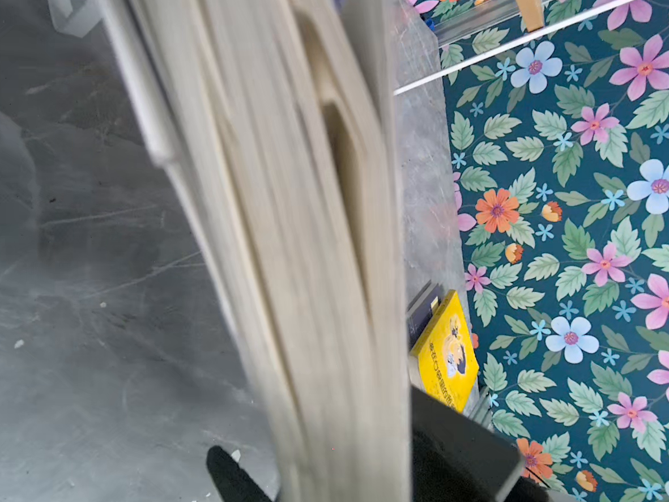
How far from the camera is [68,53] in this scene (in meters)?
0.212

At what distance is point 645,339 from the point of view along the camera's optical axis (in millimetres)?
677

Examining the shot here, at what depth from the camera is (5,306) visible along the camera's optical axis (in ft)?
0.583

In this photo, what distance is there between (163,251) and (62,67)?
0.107m

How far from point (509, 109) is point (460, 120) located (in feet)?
0.329

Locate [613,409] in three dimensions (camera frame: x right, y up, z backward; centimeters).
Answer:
(53.5, -28.5, -70.9)

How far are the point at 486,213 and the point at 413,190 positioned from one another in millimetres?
301

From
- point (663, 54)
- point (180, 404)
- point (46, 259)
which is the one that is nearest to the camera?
point (46, 259)

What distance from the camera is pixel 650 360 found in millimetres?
674

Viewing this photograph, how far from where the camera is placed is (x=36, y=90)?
0.198m

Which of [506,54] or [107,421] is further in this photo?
[506,54]

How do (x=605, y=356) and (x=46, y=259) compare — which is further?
(x=605, y=356)

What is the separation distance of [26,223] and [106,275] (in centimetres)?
4.3

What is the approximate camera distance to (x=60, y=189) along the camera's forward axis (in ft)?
0.663

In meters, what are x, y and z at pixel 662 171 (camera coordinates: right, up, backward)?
(0.568, 0.128, -0.650)

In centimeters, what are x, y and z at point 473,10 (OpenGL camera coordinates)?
(28.2, 45.6, -77.8)

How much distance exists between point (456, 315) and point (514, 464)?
1.701 feet

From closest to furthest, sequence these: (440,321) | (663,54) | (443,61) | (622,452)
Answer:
(440,321) < (663,54) < (622,452) < (443,61)

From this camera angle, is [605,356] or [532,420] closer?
[605,356]

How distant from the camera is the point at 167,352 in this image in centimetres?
23.9

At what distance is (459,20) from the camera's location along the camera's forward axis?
31.37 inches

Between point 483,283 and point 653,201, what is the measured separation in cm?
32.6

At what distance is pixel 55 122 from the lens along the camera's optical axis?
0.668ft
